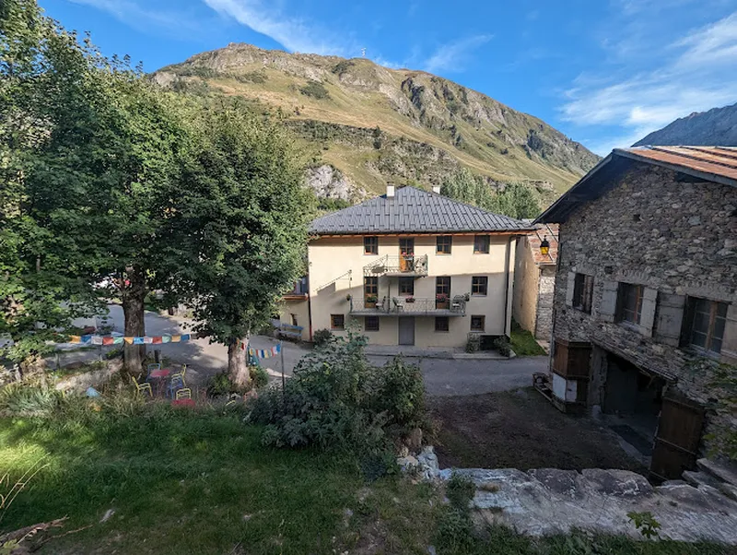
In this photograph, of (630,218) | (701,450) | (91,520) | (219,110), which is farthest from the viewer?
(219,110)

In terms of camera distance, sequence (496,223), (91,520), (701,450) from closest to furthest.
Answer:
(91,520)
(701,450)
(496,223)

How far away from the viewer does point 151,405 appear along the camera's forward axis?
7.52m

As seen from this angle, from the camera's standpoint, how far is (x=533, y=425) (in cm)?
1060

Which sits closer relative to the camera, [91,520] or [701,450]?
[91,520]

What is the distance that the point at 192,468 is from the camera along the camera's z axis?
5547mm

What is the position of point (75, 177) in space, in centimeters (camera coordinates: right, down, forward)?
(-807, -275, 934)

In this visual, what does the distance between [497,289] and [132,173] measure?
1667 cm

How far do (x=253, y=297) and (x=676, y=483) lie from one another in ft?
39.0

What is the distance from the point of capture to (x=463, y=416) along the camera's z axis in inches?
436

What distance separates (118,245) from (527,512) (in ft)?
40.4

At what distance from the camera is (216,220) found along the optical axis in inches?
417

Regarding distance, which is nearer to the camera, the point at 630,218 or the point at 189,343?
the point at 630,218

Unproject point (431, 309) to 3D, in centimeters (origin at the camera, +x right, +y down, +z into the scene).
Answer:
(337, 170, 1816)

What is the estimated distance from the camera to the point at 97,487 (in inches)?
199

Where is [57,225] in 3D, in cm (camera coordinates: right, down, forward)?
(-893, -150, 976)

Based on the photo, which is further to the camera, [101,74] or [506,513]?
[101,74]

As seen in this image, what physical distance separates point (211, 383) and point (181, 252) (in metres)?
5.66

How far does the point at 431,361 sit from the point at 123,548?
14274 mm

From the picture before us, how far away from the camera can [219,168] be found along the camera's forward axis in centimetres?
1029

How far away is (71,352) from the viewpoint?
1521 centimetres

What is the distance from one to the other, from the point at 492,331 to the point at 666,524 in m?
13.6

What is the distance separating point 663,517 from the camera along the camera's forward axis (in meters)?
5.24
